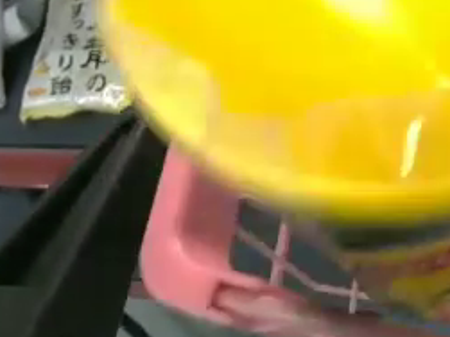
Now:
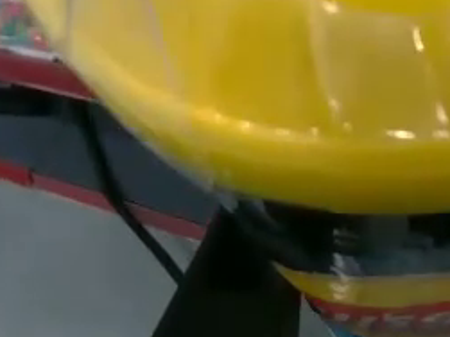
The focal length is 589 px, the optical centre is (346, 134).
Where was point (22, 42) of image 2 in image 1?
out of view
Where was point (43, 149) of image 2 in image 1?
out of view
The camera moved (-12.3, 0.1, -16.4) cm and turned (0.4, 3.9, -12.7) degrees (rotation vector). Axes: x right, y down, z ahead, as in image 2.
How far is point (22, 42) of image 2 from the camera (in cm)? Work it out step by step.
Match in image 1: out of view, so can't triangulate
Depth by eye ≈ 75.7 cm
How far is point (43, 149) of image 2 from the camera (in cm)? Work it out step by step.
Match in image 1: out of view, so can't triangulate
Depth by eye ≈ 118.3 cm
